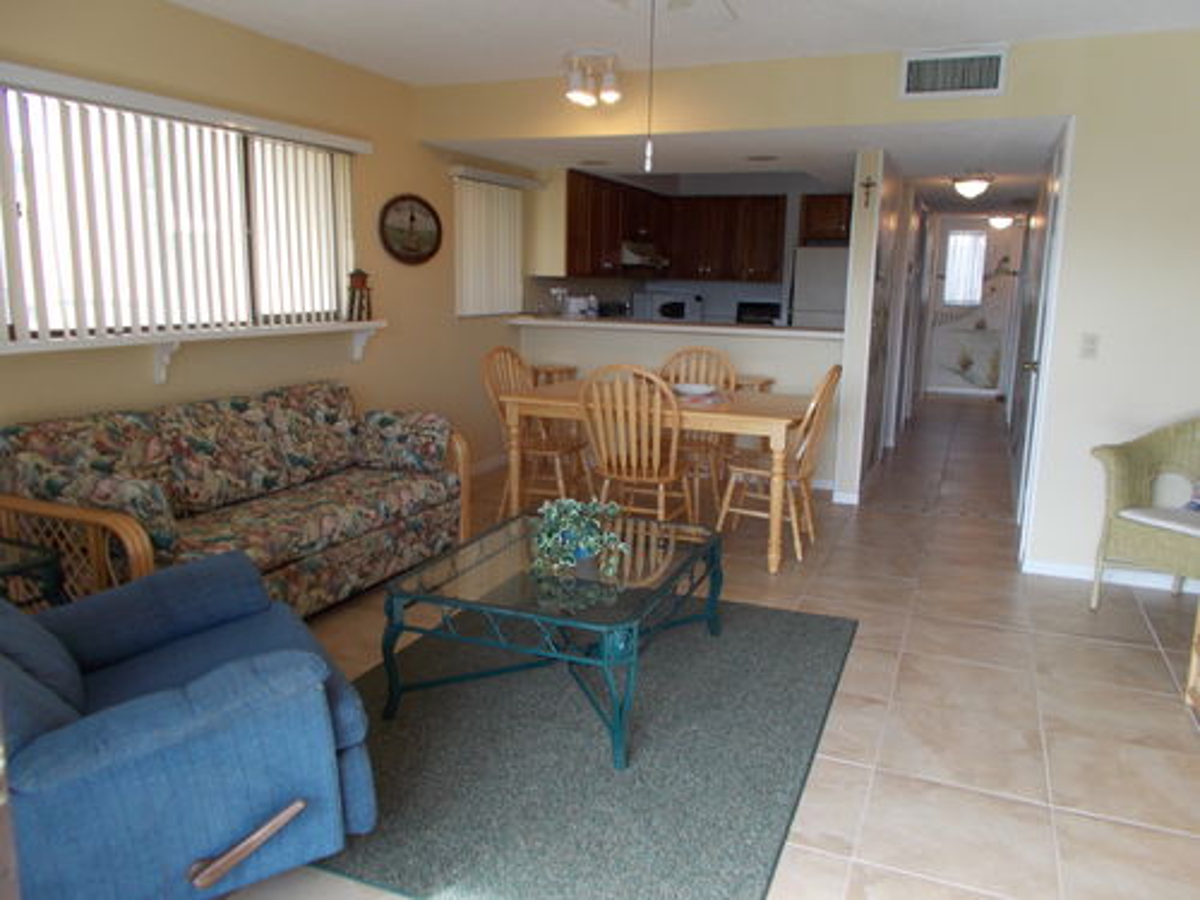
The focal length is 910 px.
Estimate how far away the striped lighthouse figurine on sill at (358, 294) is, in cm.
475.4
